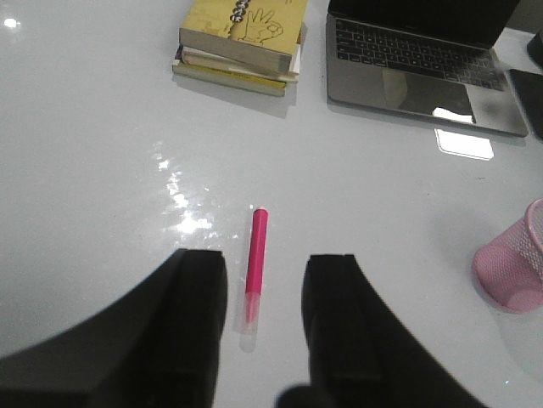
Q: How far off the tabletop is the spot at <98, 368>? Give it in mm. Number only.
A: 315
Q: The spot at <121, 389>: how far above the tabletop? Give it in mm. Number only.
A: 310
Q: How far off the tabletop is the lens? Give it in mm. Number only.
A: 386
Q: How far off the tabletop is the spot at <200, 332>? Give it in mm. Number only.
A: 298
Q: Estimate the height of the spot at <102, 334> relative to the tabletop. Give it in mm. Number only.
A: 306
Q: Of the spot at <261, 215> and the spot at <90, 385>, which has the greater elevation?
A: spot at <90, 385>
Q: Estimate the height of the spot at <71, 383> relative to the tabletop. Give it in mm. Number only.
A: 319
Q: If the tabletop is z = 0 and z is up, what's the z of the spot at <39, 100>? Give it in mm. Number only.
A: 0
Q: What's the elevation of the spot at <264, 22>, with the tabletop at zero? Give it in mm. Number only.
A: 67
